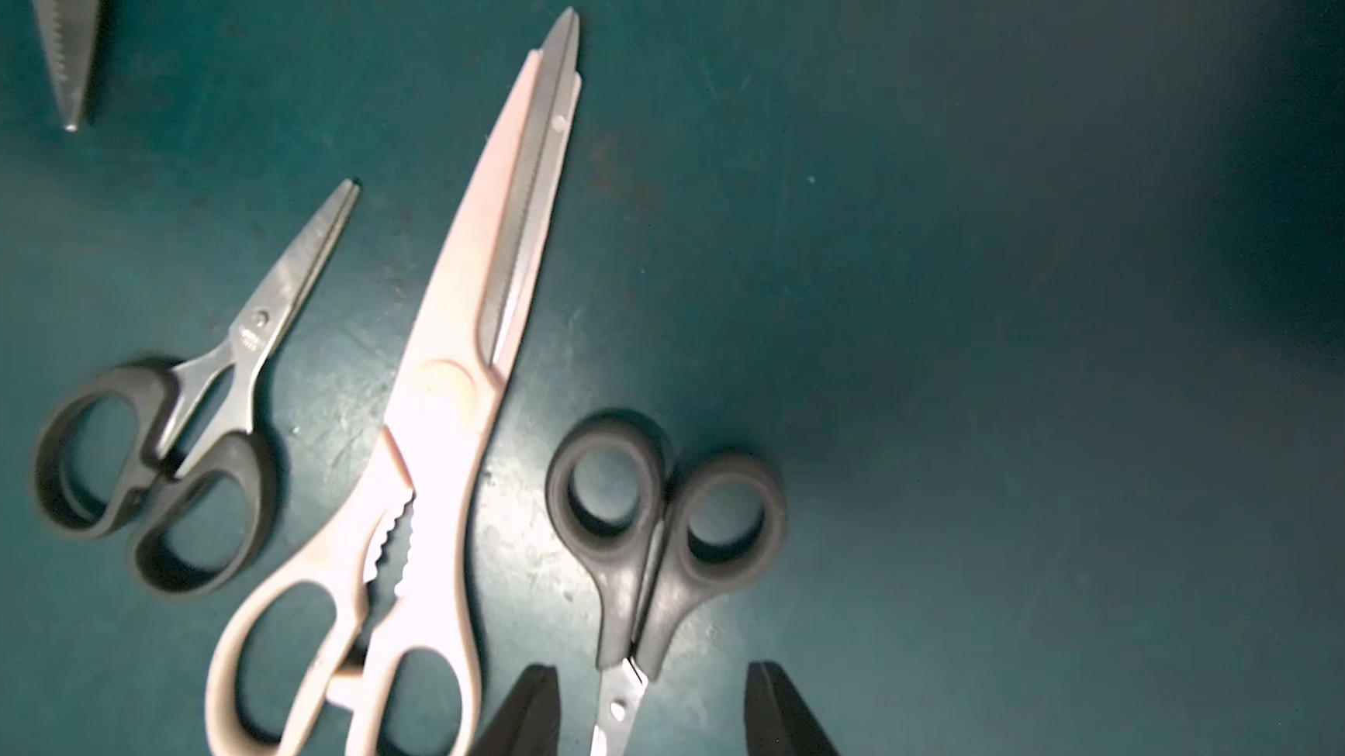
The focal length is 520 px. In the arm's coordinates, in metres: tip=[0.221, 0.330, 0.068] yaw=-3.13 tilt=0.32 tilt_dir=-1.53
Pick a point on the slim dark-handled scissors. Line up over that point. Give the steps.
Slim dark-handled scissors: at (160, 481)
Where the gripper would land: (644, 574)
Error right in the picture ≈ -0.132 m
Error up in the picture ≈ 0.025 m
Picture right, in the arm's axes = (cos(yaw), sin(yaw)) = (cos(-3.13), sin(-3.13)) = (-1.000, -0.012)
Picture up, in the arm's axes = (-sin(yaw), cos(yaw)) = (0.012, -1.000)
Move = error right × picture right + error up × picture up = -0.132 × (-1.000, -0.012) + 0.025 × (0.012, -1.000) = (0.132, -0.023) m
New position = tip + move = (0.221, 0.330) + (0.132, -0.023) = (0.353, 0.307) m
Length of the move = √(0.132² + (-0.023)²) = 0.134 m
Lined up before the move (within 0.02 m)? 0.134 ≥ 0.02, so no
